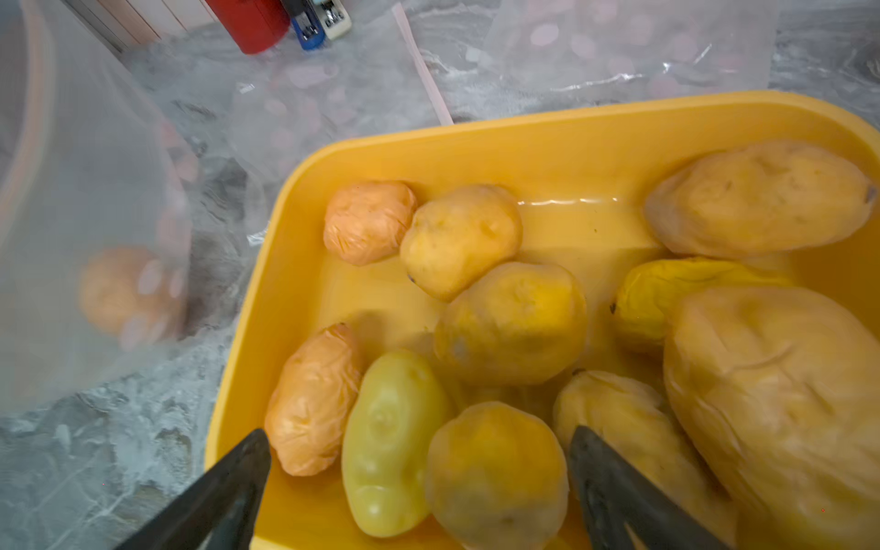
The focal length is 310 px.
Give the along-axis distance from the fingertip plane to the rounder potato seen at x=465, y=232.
Looks like 12.9cm.

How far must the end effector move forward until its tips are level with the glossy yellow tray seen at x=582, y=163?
17.7cm more.

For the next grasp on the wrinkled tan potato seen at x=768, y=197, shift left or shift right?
Right, that's it.

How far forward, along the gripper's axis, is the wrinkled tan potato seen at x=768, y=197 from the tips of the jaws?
9.1cm.

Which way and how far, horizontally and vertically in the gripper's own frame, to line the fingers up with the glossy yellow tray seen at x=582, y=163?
Go 11.8cm to the right and 5.3cm up.

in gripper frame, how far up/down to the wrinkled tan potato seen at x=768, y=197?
The gripper should go 5.0cm up.

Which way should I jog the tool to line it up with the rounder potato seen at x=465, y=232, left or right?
Looks like right.

